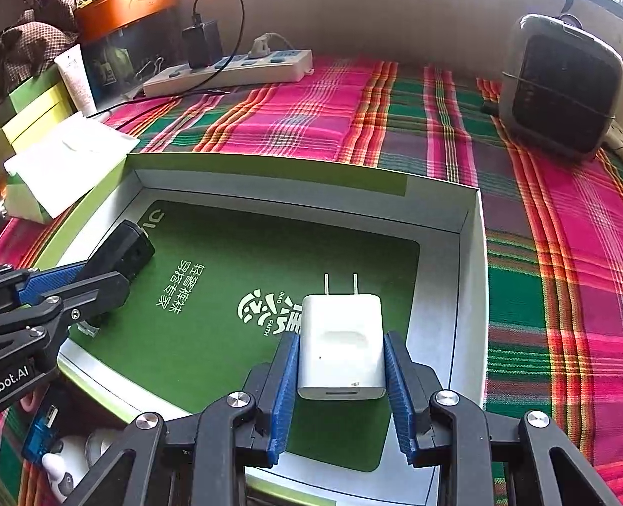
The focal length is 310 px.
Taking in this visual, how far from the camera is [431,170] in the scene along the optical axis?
0.682 ft

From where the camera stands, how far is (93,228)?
0.18 metres

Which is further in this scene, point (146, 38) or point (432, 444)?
point (146, 38)

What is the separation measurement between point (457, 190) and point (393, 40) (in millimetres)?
389

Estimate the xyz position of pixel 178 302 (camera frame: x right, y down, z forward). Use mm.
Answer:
(-72, 26, 153)

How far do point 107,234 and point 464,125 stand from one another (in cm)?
32.6

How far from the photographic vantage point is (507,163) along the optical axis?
21.2cm

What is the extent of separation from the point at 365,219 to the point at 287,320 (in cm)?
7.4

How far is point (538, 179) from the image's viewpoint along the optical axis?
199mm

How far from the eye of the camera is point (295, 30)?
43.0cm

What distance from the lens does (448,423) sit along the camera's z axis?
65 millimetres

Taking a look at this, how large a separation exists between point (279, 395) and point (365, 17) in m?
0.51

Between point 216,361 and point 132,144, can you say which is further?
point 132,144

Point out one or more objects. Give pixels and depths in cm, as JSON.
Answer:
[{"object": "charger", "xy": [342, 345], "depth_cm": 11.0}]

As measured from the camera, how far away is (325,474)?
0.319 feet

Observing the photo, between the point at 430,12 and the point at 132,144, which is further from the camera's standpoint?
the point at 430,12

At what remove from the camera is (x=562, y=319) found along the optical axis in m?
0.12

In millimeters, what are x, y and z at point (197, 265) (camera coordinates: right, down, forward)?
(-66, 7, 168)
